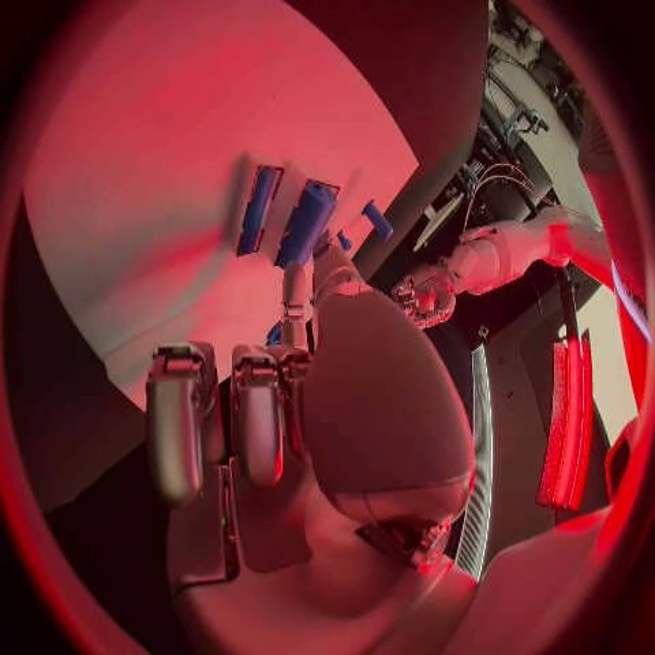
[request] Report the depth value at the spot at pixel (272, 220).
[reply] Close to 11.8 cm.
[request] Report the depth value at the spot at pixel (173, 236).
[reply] Close to 8.1 cm.
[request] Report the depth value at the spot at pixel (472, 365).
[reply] Close to 222.8 cm.
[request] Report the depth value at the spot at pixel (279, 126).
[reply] Close to 7.9 cm.
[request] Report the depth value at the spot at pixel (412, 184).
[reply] Close to 28.3 cm.
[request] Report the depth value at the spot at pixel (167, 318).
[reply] Close to 11.6 cm.
